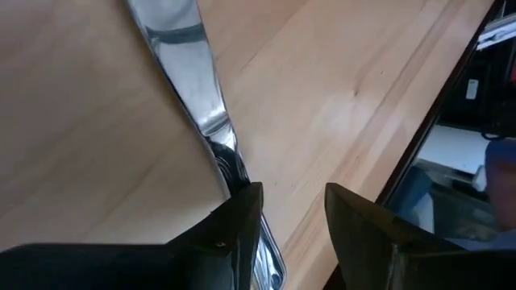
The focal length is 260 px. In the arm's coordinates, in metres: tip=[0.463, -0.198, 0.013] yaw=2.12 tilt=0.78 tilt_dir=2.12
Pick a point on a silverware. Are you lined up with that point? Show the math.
Silverware: at (167, 18)
Spot straight below the gripper: (267, 185)
Gap right in the image ~ -0.039 m
Gap up in the image ~ 0.064 m
Image right, in the arm's axes = (cos(yaw), sin(yaw)) = (cos(2.12), sin(2.12)) = (-0.522, 0.853)
Image up, in the arm's axes = (-sin(yaw), cos(yaw)) = (-0.853, -0.522)
Move = gap right * image right + gap up * image up = -0.039 * (-0.522, 0.853) + 0.064 * (-0.853, -0.522) = (-0.034, -0.067) m
Goal = tip + move = (0.463, -0.198) + (-0.034, -0.067) = (0.429, -0.265) m
Length of the move = sqrt((-0.034)**2 + (-0.067)**2) = 0.075 m
Lined up (within 0.02 m)? 0.075 >= 0.02, so no
